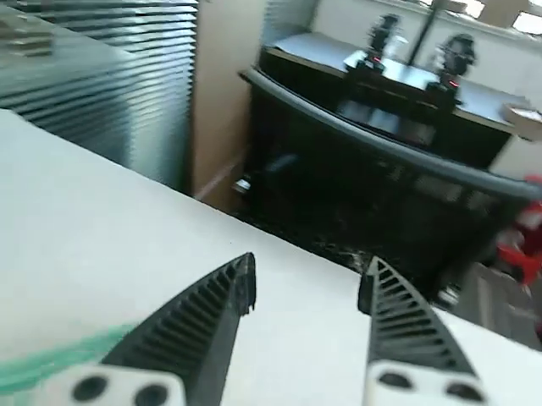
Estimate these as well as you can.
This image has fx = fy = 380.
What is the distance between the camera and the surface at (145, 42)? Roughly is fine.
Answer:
105 centimetres
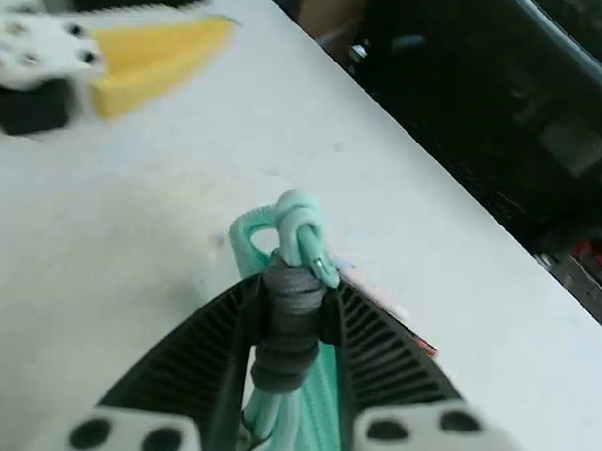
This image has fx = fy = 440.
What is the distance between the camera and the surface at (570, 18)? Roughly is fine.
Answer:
53 centimetres
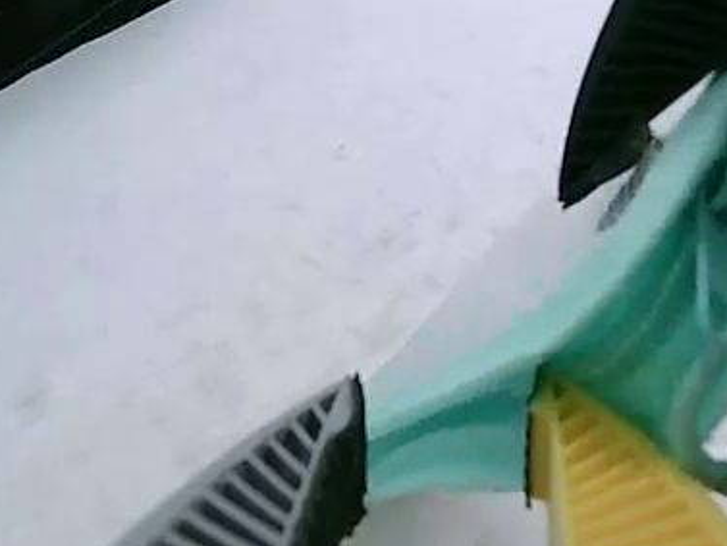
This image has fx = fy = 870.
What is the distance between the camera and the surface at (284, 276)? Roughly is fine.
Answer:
36 centimetres
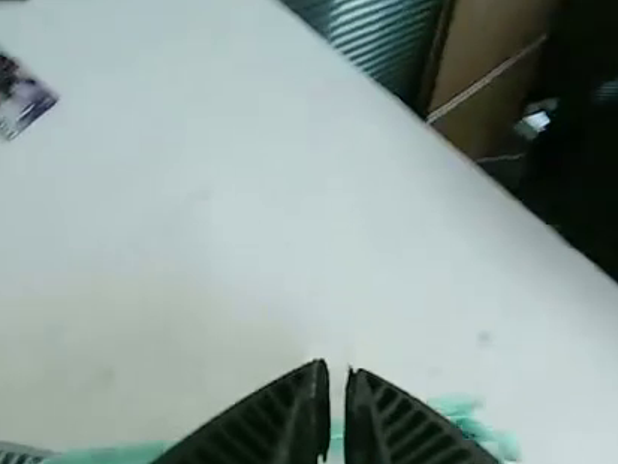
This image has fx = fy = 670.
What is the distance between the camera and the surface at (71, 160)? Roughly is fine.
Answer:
47 centimetres
